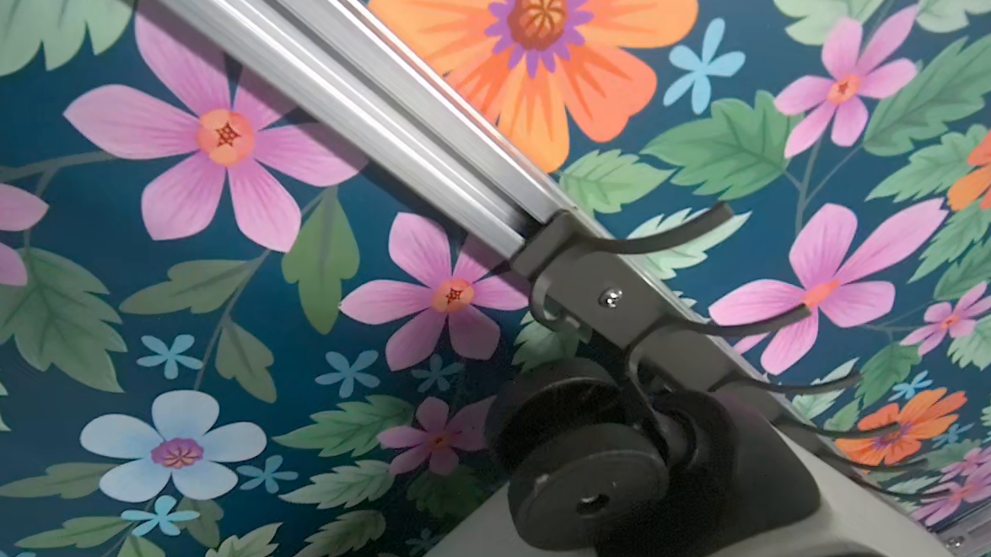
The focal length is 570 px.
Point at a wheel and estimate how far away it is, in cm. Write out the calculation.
Location: (588, 473)
Endpoints: (513, 524), (655, 447)
Apparent size = √((655 - 513)² + (524 - 447)²) = 162 px
Physical size ≈ 5.4 cm
Distance = focal length · physical size / apparent size = 570 · 5.4 / 162 = 19.0 cm
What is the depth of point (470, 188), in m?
0.21
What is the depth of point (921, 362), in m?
0.42
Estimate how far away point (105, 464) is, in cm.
29.0
